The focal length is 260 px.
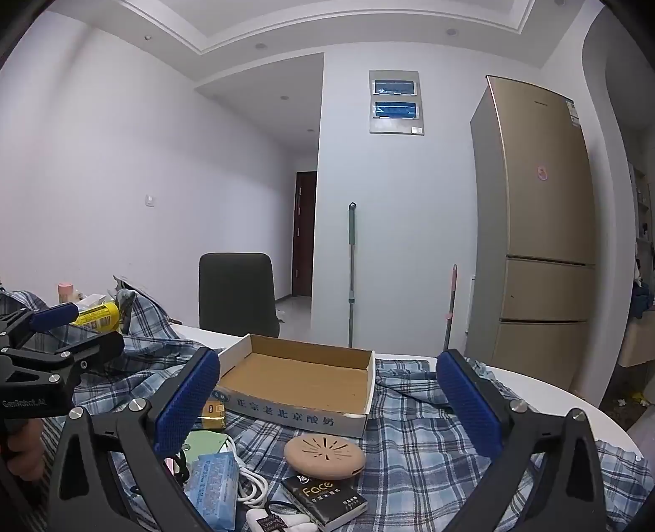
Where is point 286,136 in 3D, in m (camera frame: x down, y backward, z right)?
(-1.886, -3.375, -0.587)

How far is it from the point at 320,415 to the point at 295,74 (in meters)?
2.428

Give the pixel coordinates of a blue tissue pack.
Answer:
(214, 486)

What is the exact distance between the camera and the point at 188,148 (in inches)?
75.64

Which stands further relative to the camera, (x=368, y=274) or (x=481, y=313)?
(x=368, y=274)

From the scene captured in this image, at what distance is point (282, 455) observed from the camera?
0.222 metres

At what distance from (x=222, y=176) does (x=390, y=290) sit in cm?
212.0

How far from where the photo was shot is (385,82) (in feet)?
4.378

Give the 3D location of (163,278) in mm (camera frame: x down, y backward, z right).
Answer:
(95, -1838, -1364)

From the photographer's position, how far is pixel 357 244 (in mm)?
1479

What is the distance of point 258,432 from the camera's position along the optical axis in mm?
256

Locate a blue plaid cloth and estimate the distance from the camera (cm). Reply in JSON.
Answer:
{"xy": [424, 431], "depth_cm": 26.0}

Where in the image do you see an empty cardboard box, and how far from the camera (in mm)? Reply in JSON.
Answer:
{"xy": [298, 377], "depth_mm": 402}

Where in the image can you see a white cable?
(252, 490)

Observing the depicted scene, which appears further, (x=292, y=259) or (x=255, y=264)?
(x=292, y=259)

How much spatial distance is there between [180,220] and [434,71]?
90.82 inches

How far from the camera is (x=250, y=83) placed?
189.8cm

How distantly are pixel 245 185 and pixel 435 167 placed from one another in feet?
7.581

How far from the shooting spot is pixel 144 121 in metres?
1.362

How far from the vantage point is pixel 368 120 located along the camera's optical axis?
1400mm

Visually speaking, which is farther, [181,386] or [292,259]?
[292,259]
